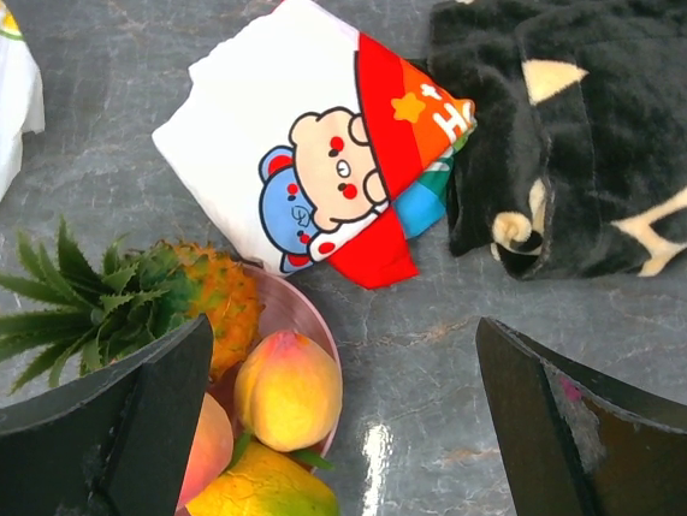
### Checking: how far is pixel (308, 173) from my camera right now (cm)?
36.9

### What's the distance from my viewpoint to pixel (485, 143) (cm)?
36.8

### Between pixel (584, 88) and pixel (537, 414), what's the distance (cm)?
33.4

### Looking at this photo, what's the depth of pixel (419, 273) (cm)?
40.7

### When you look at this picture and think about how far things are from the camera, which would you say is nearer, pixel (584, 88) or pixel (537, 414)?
pixel (537, 414)

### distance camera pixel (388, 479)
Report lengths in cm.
37.2

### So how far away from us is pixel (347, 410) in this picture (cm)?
38.3

